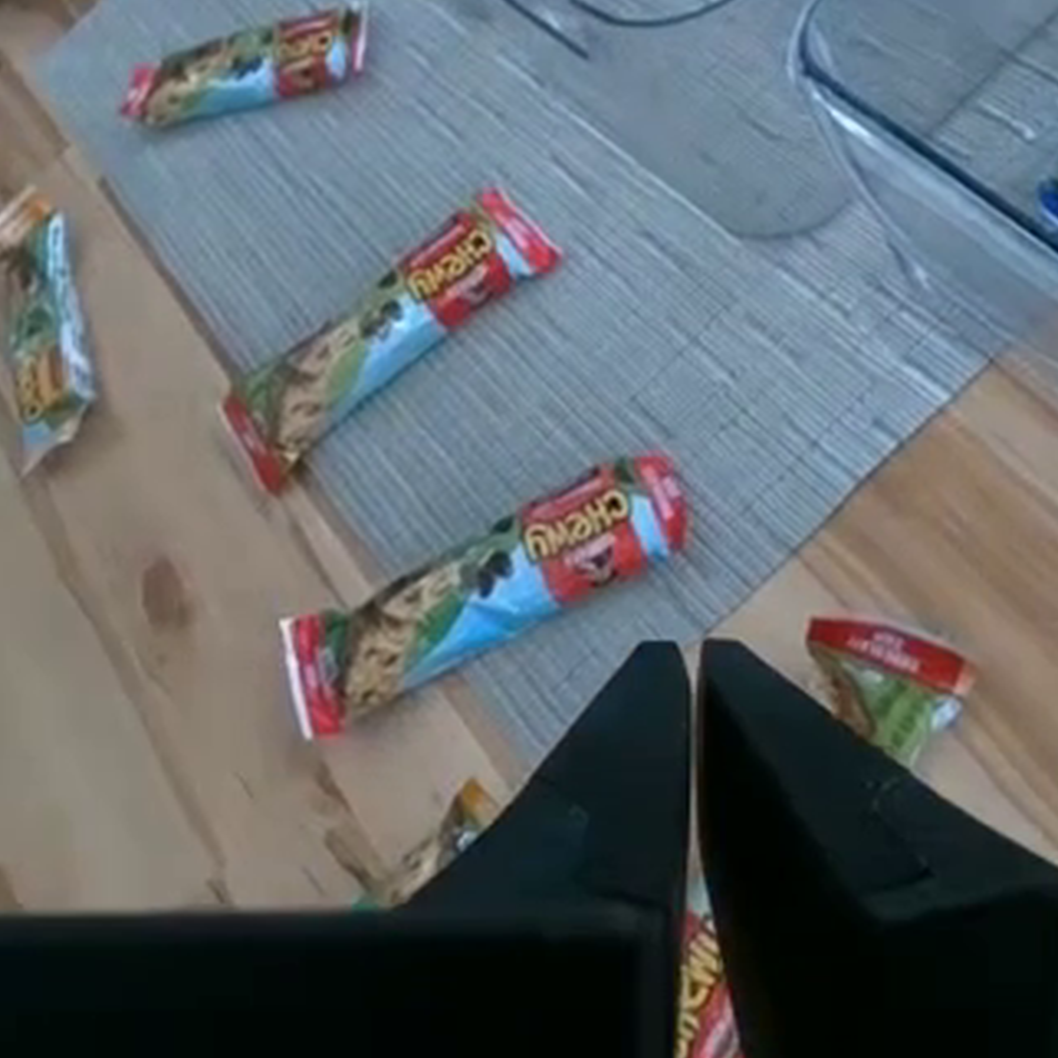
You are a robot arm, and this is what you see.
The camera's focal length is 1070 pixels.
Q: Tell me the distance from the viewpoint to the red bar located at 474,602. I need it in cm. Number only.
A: 31.3
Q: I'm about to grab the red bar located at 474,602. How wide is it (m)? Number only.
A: 0.031
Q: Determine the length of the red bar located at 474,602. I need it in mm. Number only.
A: 135
